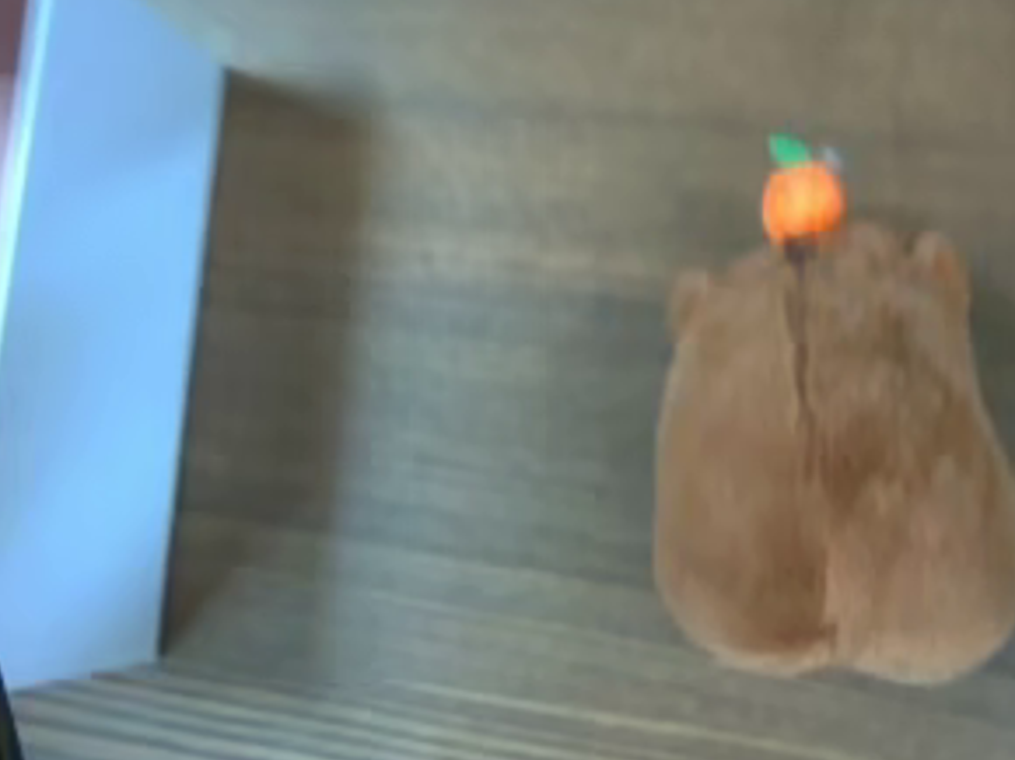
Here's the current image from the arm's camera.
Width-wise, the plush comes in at 74 mm.
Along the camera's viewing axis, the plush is 231 mm out.
